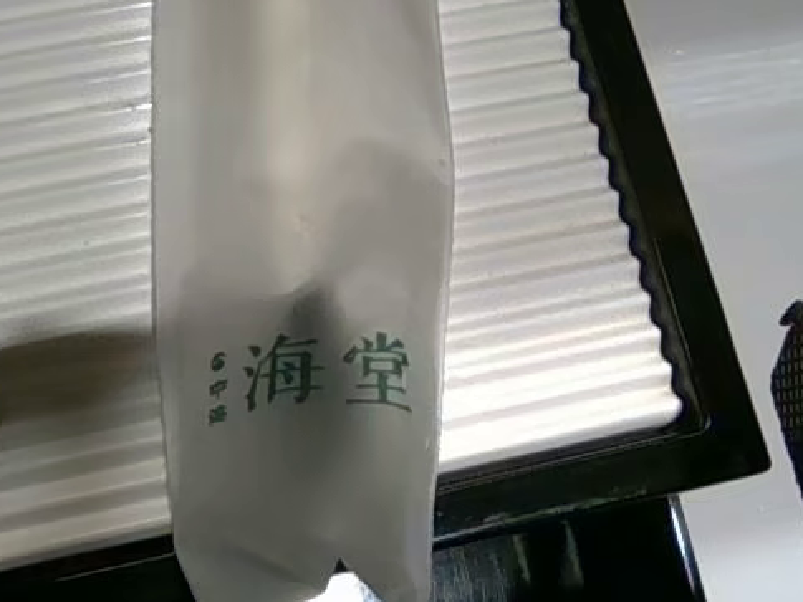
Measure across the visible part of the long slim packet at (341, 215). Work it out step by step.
Actual span ≈ 3.8 cm
Endpoints: (154, 215), (452, 215)
Span in pixels = 452 − 154 = 298 px
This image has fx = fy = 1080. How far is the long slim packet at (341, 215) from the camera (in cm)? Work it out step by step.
Depth = focal length × actual span ÷ span in pixels = 1080 × 3.8 ÷ 298 = 13.8 cm
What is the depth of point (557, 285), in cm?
14.3
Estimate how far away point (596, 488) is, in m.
0.137
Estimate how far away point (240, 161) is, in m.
0.135
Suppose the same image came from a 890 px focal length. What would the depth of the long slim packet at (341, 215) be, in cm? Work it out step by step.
Depth = focal length × actual span ÷ span in pixels = 890 × 3.8 ÷ 298 = 11.3 cm
